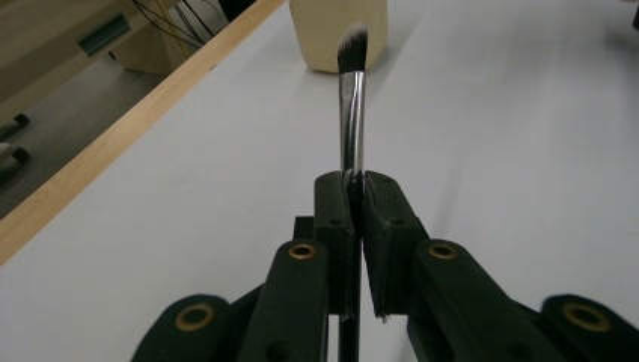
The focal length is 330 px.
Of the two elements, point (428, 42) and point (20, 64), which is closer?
point (428, 42)

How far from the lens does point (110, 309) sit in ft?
0.758

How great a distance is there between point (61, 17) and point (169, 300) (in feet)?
4.353

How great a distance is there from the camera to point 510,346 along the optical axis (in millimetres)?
49

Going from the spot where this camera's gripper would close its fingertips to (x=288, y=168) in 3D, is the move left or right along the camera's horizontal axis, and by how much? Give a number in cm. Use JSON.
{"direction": "left", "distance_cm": 3.7}

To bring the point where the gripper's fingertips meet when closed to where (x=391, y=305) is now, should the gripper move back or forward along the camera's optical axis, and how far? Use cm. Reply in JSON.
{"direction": "back", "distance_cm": 3.2}

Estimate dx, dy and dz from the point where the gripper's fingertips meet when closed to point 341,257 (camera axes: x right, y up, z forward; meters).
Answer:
(-0.004, -0.011, -0.034)

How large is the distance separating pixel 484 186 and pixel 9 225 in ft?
1.495

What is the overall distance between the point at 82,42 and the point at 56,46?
84 millimetres

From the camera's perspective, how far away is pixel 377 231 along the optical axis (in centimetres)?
8.4

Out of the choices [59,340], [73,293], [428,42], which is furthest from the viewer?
[428,42]

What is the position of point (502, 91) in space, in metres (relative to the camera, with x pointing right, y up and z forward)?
(0.166, 0.082, 0.296)

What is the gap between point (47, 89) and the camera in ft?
3.682

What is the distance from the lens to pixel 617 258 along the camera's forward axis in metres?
0.189

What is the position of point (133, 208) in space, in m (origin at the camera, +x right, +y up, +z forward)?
(-0.167, -0.025, 0.290)

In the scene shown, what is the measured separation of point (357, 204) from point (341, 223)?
0.022m

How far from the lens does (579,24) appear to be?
336 millimetres

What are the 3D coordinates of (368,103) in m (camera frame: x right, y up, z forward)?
(0.047, 0.076, 0.321)

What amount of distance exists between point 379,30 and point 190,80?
0.873 ft

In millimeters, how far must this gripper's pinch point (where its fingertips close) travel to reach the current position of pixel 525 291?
143

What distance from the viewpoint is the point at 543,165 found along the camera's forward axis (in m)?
0.239

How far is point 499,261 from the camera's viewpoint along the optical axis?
20.1 cm

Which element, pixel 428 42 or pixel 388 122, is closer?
pixel 388 122

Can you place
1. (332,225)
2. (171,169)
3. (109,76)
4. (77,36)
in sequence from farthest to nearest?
(109,76) > (77,36) > (171,169) > (332,225)

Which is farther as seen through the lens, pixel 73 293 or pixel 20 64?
pixel 20 64

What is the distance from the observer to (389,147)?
0.916 ft

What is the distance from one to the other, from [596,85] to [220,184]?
33.6cm
